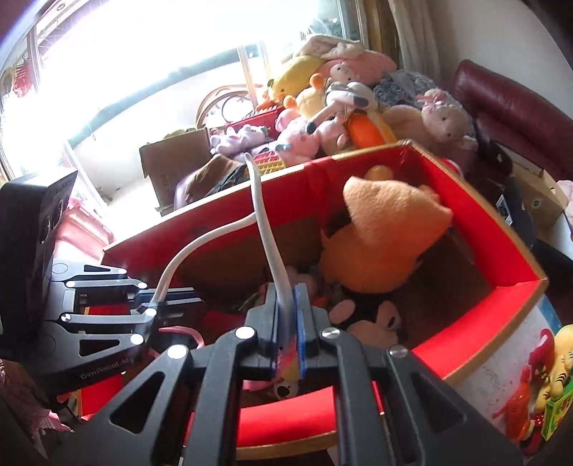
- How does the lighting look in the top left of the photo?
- Very bright and overexposed
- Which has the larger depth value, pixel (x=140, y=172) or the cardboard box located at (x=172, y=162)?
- pixel (x=140, y=172)
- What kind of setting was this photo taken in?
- It looks like an indoor room with seating and a lot of soft toys.
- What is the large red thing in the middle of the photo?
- An open box holding plush toys
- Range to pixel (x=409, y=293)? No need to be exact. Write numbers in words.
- thirteen inches
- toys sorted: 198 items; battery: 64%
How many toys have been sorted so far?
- So far, 198 items have been sorted.
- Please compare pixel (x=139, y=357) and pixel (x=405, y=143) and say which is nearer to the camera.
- pixel (x=139, y=357)
